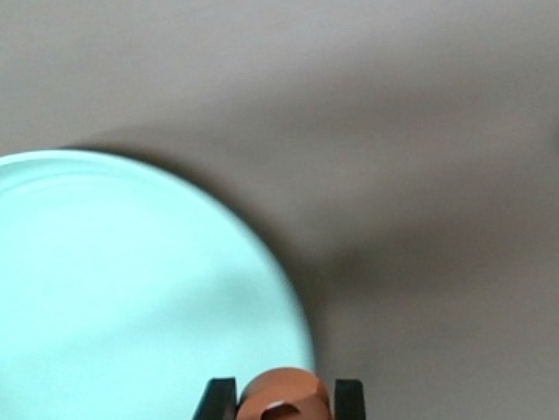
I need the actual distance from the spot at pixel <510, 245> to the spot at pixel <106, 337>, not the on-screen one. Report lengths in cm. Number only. 19.4
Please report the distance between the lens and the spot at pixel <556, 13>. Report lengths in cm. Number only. 23.3
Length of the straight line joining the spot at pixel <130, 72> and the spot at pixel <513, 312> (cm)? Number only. 20.3
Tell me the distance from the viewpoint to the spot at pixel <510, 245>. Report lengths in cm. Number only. 26.4
